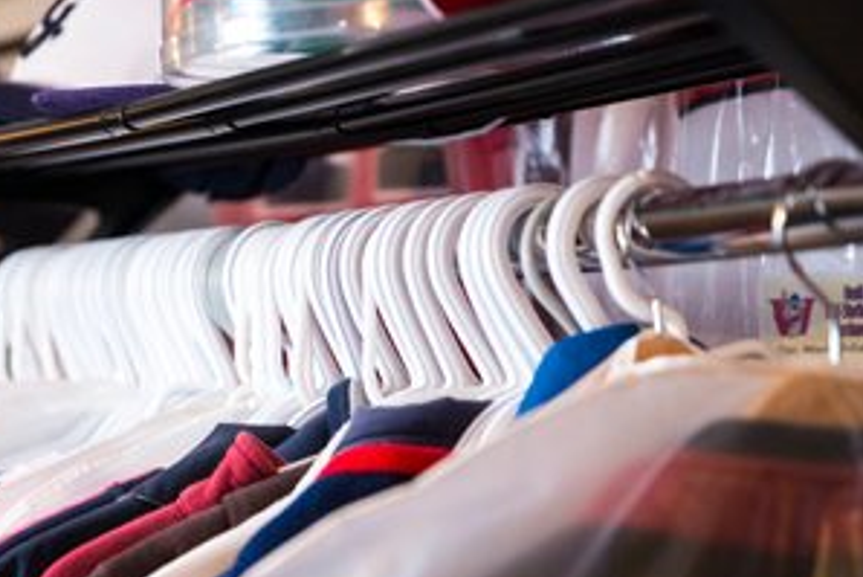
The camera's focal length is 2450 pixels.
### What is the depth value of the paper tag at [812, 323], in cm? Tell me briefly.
Looks like 153 centimeters.

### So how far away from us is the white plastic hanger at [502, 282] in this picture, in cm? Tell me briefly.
Approximately 140 centimeters.

